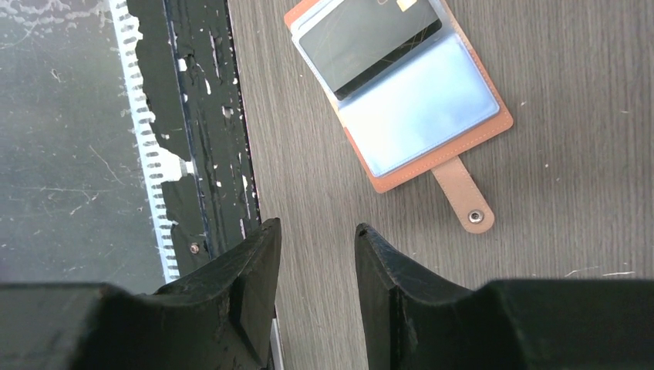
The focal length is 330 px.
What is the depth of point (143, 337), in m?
0.04
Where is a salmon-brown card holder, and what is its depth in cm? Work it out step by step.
Location: (391, 58)
Edges: (349, 140), (483, 66)
Size in pixels = sqrt((483 - 349)**2 + (140 - 66)**2) = 153 px
Actual size ~ 10.3 cm
Depth = focal length * actual size / size in pixels = 330 * 10.3 / 153 = 22.2 cm
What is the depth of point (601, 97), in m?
0.21
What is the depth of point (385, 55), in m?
0.23
